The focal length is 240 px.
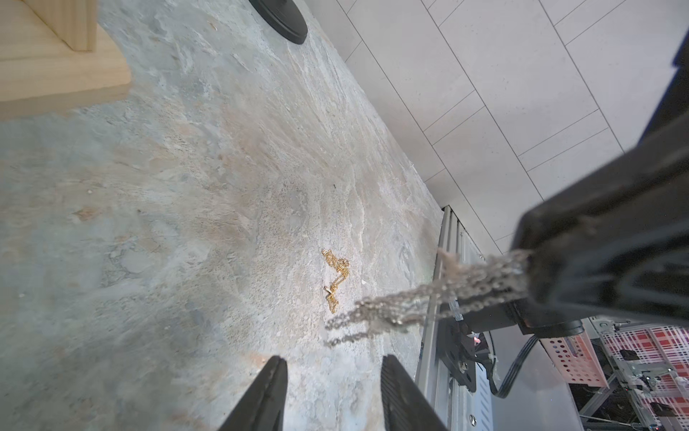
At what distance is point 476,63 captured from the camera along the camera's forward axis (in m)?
0.475

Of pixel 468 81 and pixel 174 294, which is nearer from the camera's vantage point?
pixel 174 294

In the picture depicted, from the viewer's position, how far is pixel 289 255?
0.644 ft

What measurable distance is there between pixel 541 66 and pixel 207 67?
55.8cm

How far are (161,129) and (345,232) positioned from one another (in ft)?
0.580

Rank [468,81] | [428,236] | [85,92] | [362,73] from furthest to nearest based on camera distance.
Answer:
[362,73] → [468,81] → [428,236] → [85,92]

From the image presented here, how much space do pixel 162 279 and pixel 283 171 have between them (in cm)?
13.6

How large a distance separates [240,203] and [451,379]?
291 millimetres

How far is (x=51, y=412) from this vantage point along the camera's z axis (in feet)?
0.292

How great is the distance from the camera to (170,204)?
150mm

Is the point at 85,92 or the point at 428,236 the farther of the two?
the point at 428,236

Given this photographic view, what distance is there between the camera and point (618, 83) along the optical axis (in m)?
0.416

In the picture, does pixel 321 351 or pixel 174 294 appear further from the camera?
pixel 321 351

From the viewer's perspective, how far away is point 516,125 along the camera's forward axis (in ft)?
1.613

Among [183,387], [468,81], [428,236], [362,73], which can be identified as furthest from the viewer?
[362,73]

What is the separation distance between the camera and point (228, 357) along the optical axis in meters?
0.136

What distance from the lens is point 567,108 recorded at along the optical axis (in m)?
0.452

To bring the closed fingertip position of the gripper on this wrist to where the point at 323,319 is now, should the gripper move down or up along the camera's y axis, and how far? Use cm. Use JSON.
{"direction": "down", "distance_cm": 1.9}

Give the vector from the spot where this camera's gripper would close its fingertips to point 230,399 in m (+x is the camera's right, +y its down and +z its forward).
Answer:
(-0.055, 0.036, 0.033)

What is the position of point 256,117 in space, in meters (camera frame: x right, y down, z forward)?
(-0.078, -0.101, 0.242)

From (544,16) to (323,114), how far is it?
426 millimetres

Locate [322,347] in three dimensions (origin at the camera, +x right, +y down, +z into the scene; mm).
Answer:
(-9, 85, 181)

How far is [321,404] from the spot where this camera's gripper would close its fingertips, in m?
0.090

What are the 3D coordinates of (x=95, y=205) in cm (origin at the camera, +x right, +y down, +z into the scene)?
(-12.3, -1.0, 12.4)

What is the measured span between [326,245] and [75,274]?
6.44 inches

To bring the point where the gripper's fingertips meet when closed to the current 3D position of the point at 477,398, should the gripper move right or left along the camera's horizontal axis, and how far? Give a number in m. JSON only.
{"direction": "right", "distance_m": 0.175}

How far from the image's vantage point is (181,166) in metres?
0.166
